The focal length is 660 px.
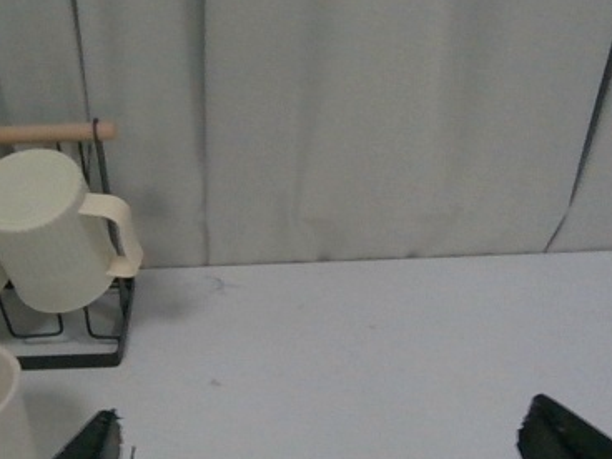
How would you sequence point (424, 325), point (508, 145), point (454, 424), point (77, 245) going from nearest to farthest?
point (77, 245)
point (454, 424)
point (424, 325)
point (508, 145)

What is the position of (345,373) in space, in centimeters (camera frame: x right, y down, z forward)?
(2.9, 11.1, 50.8)

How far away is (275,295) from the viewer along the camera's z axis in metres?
0.60

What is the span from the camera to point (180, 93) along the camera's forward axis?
53.6 centimetres

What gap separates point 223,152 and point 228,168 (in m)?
0.02

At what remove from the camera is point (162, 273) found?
627mm

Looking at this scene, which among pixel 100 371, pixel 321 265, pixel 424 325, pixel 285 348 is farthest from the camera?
pixel 321 265

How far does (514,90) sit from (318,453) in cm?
34.0

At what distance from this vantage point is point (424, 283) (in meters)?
0.63

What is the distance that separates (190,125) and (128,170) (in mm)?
68

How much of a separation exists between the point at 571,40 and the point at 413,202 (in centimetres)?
18.1

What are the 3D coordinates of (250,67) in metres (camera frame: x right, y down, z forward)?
(-0.045, -0.127, 0.527)

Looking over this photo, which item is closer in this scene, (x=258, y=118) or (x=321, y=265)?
(x=258, y=118)

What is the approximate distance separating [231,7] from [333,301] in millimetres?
262

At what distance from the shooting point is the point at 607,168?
630 millimetres

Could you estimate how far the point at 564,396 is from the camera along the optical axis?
0.50 m

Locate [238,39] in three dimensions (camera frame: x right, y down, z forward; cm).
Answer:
(-5.2, -14.6, 51.3)

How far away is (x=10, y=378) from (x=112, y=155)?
24.5 centimetres

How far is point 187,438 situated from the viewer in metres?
0.44

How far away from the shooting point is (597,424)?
0.47m

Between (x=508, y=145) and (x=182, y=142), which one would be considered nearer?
(x=182, y=142)

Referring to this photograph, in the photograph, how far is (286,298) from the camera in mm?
596

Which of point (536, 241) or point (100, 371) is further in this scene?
point (536, 241)
